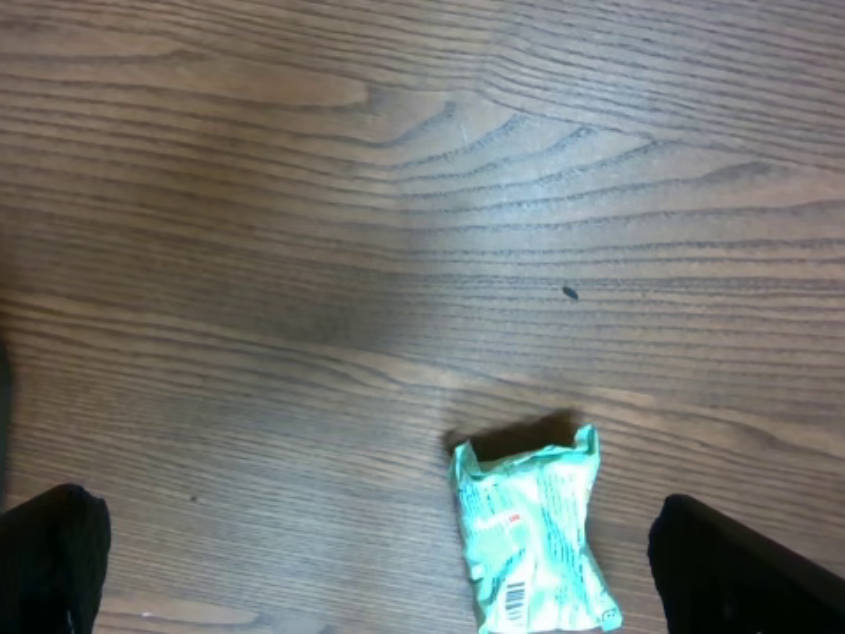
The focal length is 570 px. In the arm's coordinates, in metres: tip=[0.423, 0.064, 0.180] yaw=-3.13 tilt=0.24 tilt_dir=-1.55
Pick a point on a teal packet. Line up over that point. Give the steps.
Teal packet: at (541, 592)
Where the gripper would land: (372, 308)
Offset right in the picture: about 0.086 m
Offset up in the picture: about -0.139 m
Picture right, in the arm's axes = (cos(yaw), sin(yaw)) = (cos(-3.13), sin(-3.13)) = (-1.000, -0.012)
Picture up, in the arm's axes = (-sin(yaw), cos(yaw)) = (0.012, -1.000)
Move = offset right * picture right + offset up * picture up = 0.086 * (-1.000, -0.012) + (-0.139) * (0.012, -1.000) = (-0.088, 0.138) m
Target = tip + move = (0.423, 0.064) + (-0.088, 0.138) = (0.335, 0.202) m
Distance to move = sqrt((-0.088)^2 + 0.138^2) = 0.164 m
Lined up before the move (within 0.02 m)? 0.164 >= 0.02, so no
